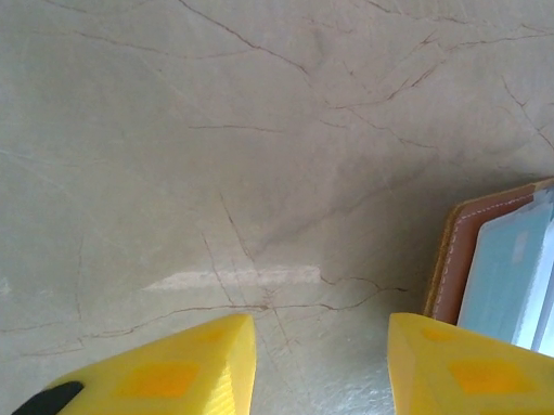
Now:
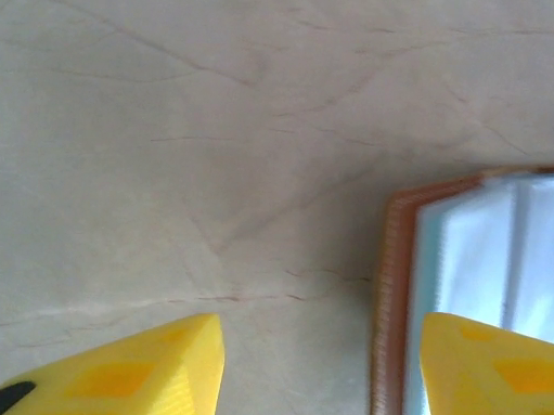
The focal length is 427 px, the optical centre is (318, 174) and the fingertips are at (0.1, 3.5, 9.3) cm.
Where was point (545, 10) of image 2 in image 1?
out of view
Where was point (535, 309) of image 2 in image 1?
out of view
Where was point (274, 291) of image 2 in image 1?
[306, 299]
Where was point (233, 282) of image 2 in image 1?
[265, 289]
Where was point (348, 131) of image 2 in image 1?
[403, 130]
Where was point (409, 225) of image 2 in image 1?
[466, 238]
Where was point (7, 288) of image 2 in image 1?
[15, 291]
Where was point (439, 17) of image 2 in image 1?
[511, 10]
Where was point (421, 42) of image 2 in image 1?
[488, 37]
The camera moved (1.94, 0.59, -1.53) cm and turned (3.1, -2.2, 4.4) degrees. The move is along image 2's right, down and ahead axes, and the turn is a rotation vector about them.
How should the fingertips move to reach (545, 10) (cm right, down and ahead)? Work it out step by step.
Same point in image 1: out of view, so can't triangulate
Depth by eye ≈ 17.0 cm
Right of the camera ≈ 9.2 cm
Down from the camera ≈ -6.6 cm
From the fingertips = (right, down, depth) − fingertips = (9.2, -6.6, 17.0) − (0.1, 3.5, 9.3) = (9.1, -10.1, 7.7) cm
Would closing now pinch that exact spot? no
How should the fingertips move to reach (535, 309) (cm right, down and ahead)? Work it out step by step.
Same point in image 1: out of view, so can't triangulate
Depth by eye ≈ 18.3 cm
Right of the camera = (x − centre x) × depth ÷ focal length = (535 − 318) × 18.3 ÷ 427 = 9.3 cm
Down from the camera = (y − centre y) × depth ÷ focal length = (309 − 174) × 18.3 ÷ 427 = 5.8 cm
From the fingertips = (right, down, depth) − fingertips = (9.3, 5.8, 18.3) − (0.1, 3.5, 9.3) = (9.2, 2.3, 9.0) cm
Would closing now pinch that exact spot? no
